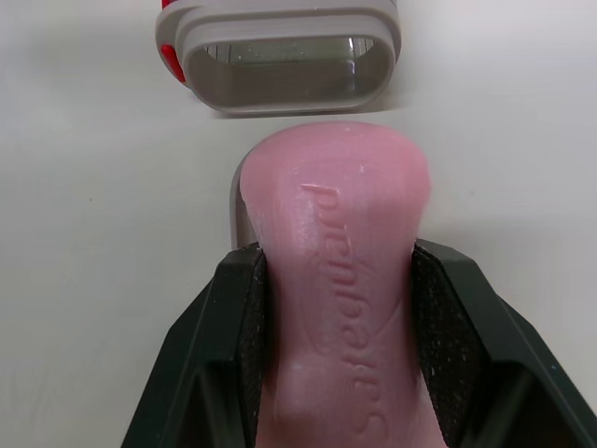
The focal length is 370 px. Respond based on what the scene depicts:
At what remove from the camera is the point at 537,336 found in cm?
6.2

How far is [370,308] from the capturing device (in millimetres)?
78

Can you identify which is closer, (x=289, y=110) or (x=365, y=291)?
(x=365, y=291)

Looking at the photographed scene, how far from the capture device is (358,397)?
0.248 ft

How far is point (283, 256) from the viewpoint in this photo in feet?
0.27

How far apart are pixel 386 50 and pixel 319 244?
52 millimetres

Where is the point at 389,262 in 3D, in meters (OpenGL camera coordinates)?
(0.020, -0.008, -0.080)

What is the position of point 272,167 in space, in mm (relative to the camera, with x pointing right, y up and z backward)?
(-6, 14, -87)

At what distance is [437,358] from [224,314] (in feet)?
0.14

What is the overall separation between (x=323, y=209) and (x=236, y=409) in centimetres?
4.2

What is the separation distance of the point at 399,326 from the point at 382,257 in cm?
1.5

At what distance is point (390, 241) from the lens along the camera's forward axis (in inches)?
3.16

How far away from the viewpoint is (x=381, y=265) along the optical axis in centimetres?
7.9

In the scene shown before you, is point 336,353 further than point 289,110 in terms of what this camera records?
No

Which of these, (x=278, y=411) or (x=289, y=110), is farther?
(x=289, y=110)

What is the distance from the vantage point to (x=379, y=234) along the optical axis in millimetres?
80

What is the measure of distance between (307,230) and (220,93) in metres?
0.06

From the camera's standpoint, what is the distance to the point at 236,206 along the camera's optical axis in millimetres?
103

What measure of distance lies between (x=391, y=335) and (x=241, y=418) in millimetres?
35

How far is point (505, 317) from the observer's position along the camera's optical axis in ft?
0.20

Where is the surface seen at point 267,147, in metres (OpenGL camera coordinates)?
(-0.008, 0.020, -0.094)
